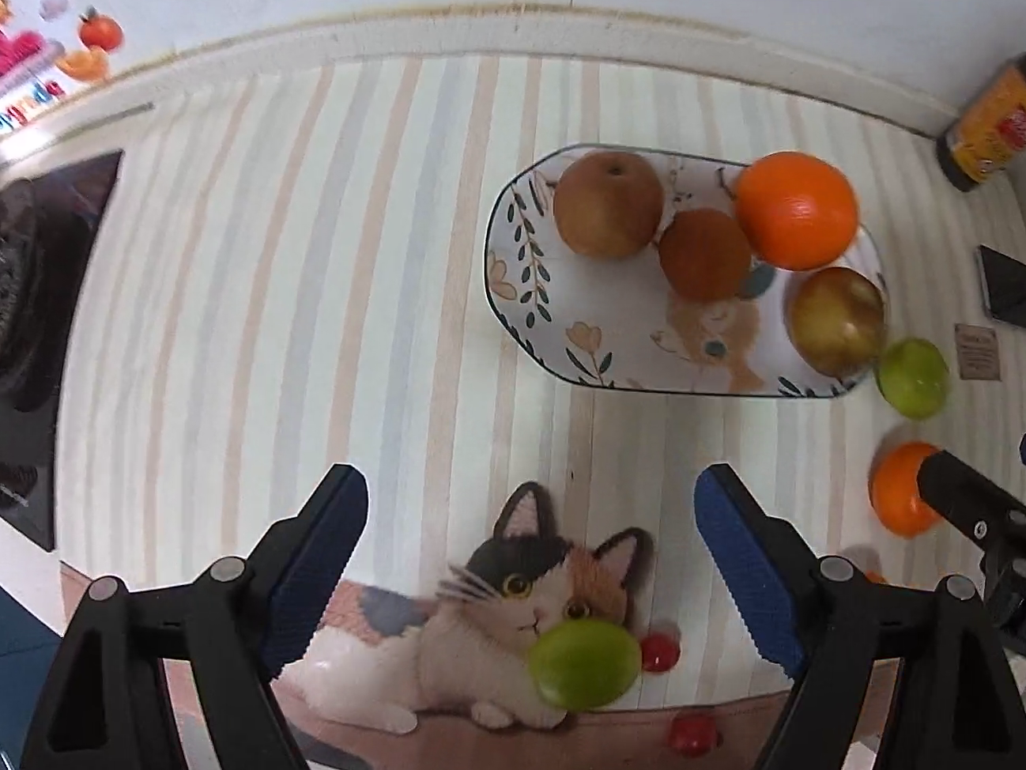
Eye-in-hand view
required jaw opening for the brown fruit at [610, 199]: 6.1 cm.
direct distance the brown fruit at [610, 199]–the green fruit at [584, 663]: 24.2 cm.
